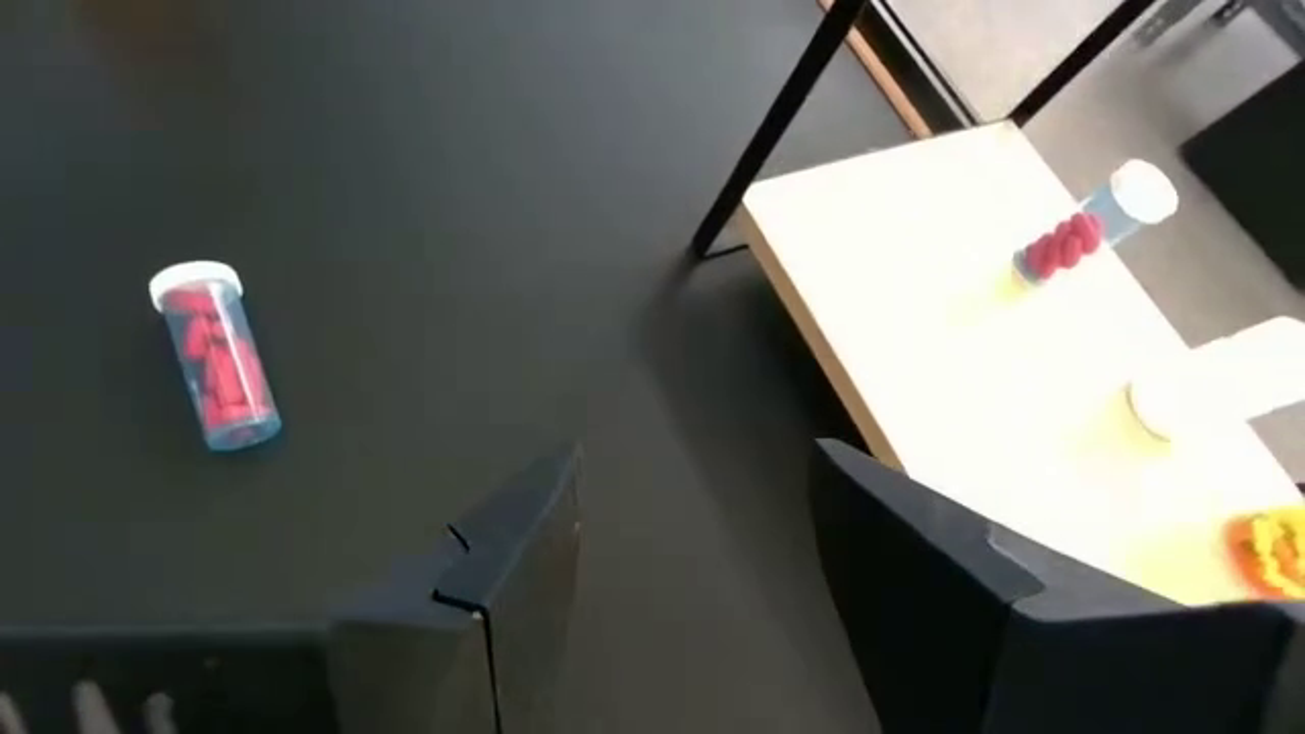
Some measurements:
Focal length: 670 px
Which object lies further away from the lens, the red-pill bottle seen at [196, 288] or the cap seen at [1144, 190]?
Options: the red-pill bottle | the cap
the cap

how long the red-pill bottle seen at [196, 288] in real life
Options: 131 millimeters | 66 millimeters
66 millimeters

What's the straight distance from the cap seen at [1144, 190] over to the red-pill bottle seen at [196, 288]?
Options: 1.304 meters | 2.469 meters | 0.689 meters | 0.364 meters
0.364 meters

